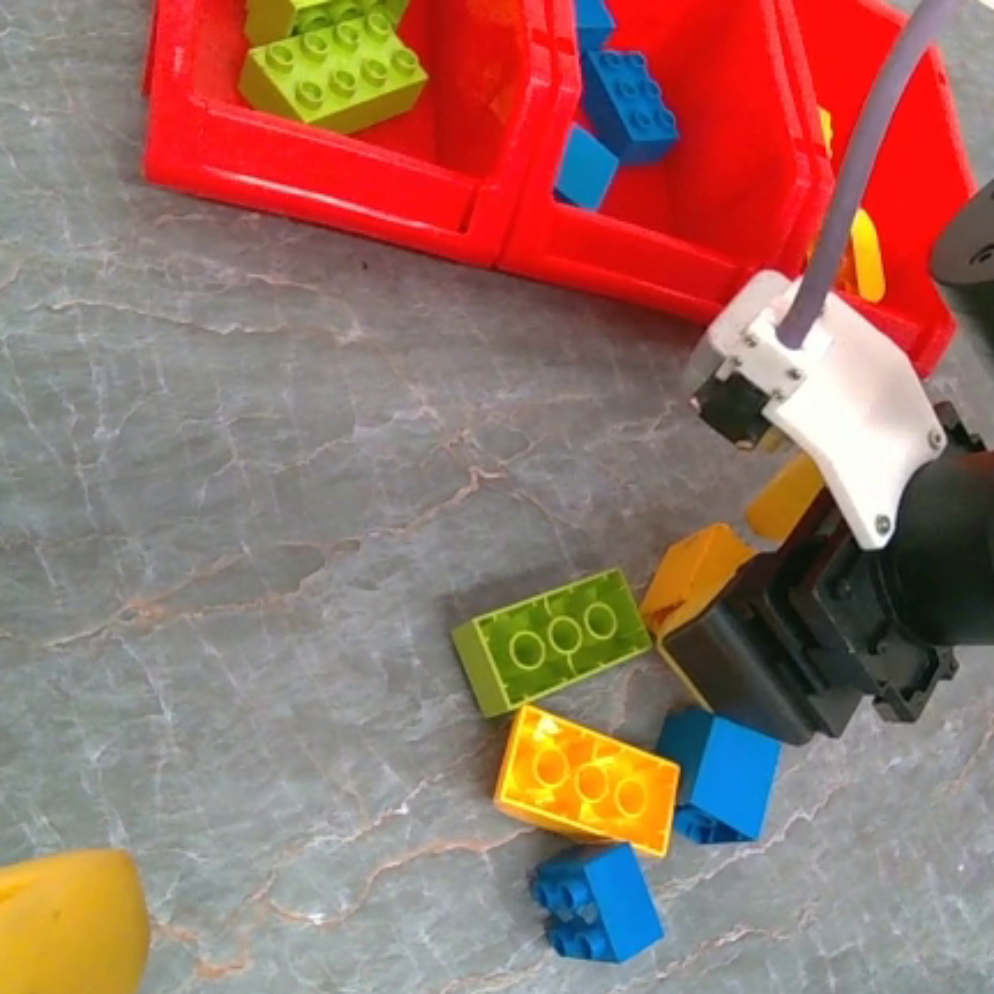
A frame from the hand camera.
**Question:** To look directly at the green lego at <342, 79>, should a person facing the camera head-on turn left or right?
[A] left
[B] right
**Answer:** [B] right

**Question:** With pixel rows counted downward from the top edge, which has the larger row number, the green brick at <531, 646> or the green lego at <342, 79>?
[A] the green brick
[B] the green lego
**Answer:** [A] the green brick

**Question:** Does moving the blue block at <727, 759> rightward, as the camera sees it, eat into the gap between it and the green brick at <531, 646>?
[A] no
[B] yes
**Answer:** [A] no

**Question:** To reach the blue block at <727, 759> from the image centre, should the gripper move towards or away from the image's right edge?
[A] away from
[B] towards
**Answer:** [B] towards

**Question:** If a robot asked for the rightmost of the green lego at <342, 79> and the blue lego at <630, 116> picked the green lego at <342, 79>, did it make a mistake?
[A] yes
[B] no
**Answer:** [A] yes

